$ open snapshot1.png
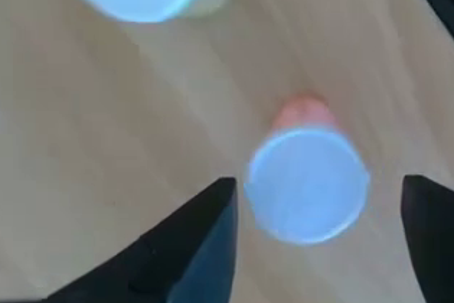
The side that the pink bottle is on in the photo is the right.
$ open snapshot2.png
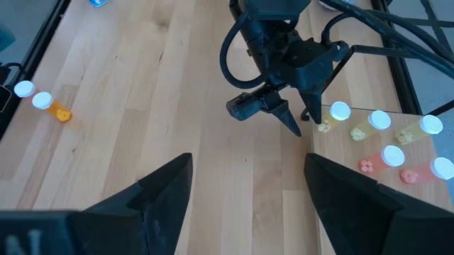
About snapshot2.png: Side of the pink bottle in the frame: right.
